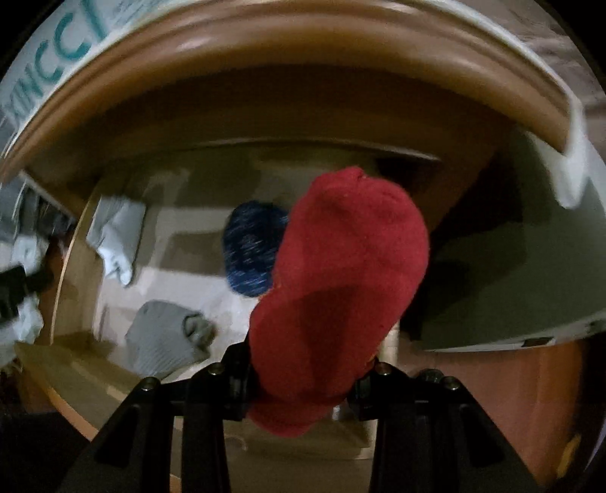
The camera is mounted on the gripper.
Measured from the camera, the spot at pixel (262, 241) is 20.5 cm away.
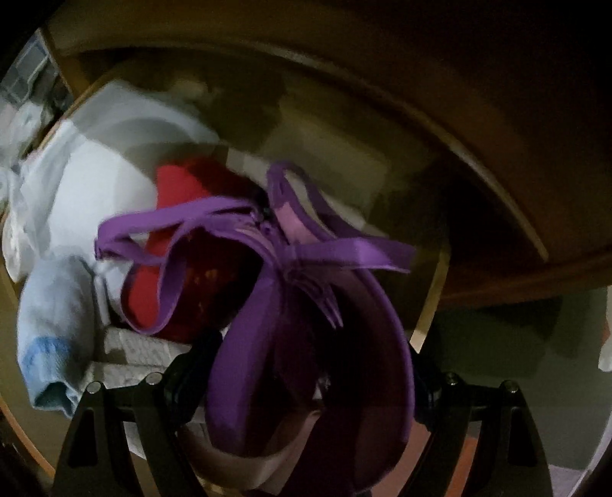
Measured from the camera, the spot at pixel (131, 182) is 10.9 cm away.
